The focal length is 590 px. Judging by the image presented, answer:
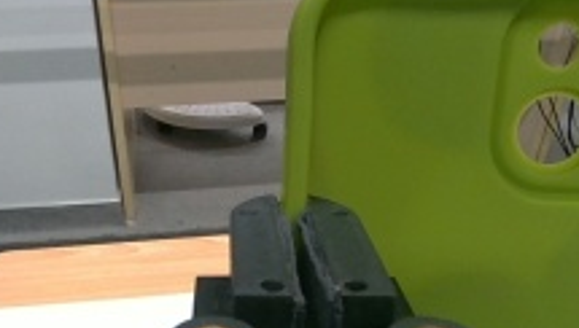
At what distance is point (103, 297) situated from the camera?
1.403 ft

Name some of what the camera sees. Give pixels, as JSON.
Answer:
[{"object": "case", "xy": [521, 184]}]

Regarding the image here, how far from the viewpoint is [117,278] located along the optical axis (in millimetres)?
447

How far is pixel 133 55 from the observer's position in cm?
138.4

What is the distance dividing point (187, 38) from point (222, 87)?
0.15 metres

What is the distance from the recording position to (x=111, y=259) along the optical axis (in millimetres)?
466

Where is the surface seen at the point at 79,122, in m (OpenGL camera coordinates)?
(-0.512, 0.101, -1.389)

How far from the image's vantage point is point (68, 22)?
1.27m

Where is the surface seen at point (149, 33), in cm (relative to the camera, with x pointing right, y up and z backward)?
(-33.0, 30.3, -136.6)

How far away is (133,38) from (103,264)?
1.00 m

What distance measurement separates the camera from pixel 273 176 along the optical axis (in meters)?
1.80

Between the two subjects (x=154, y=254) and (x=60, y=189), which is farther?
(x=60, y=189)

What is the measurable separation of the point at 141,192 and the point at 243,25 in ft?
1.96

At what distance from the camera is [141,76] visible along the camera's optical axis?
1.41m

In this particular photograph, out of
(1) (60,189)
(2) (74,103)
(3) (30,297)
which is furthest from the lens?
(1) (60,189)

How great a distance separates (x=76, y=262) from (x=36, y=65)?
3.218ft

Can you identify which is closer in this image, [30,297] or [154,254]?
[30,297]

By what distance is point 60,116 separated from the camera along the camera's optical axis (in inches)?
54.04
